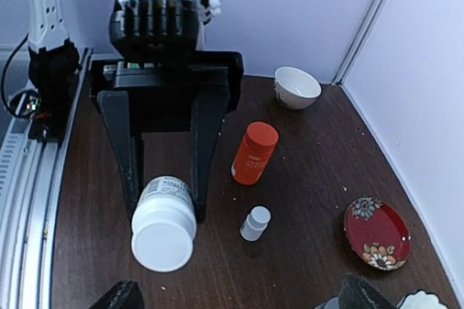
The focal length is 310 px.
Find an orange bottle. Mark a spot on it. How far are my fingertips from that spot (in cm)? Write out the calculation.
Where the fingertips would meet: at (241, 298), depth ≈ 9.2 cm
Orange bottle: at (261, 137), depth ≈ 48.2 cm
Forward = object depth − fingertip depth = 48.2 − 9.2 = 39.0 cm
Right of the fingertips ≈ 3.7 cm
Down from the fingertips ≈ -4.5 cm
Distance = √(forward² + right² + down²) = √(39.0² + 3.7² + (-4.5)²) = 39.4 cm
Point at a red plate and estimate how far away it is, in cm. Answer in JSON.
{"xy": [377, 234], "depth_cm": 52.4}
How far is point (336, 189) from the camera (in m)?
0.593
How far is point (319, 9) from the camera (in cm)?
76.4
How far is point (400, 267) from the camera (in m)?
0.490
